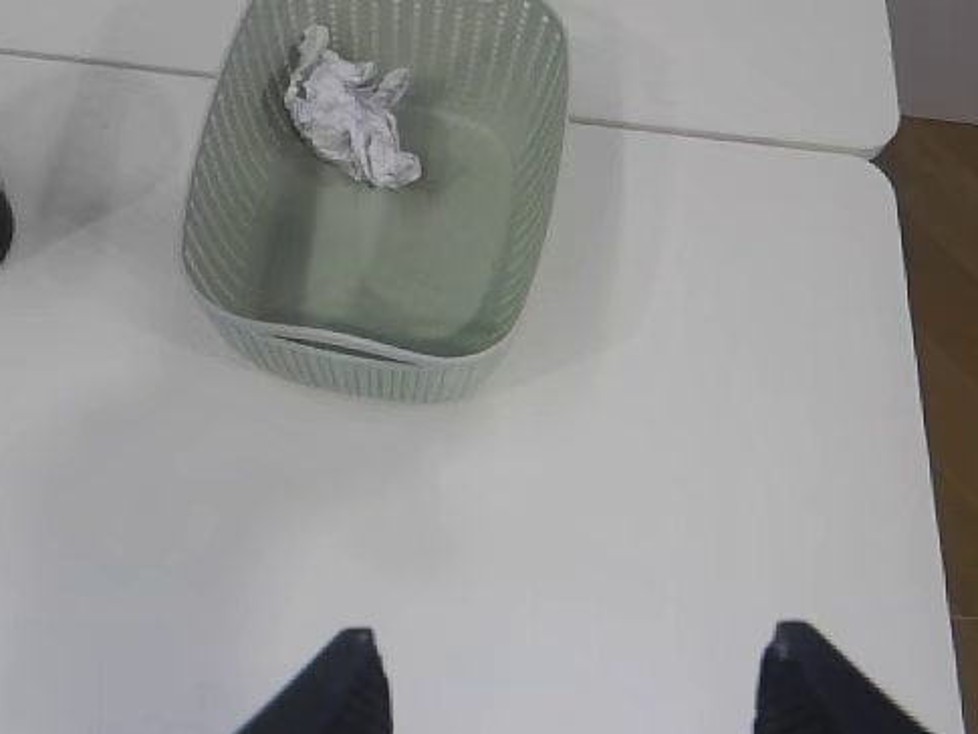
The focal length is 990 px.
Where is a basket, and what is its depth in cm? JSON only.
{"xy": [255, 265], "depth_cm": 50.0}
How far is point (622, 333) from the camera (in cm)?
53.8
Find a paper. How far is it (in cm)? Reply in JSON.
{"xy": [351, 105], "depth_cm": 49.1}
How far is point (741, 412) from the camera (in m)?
0.536
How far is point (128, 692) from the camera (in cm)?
43.7
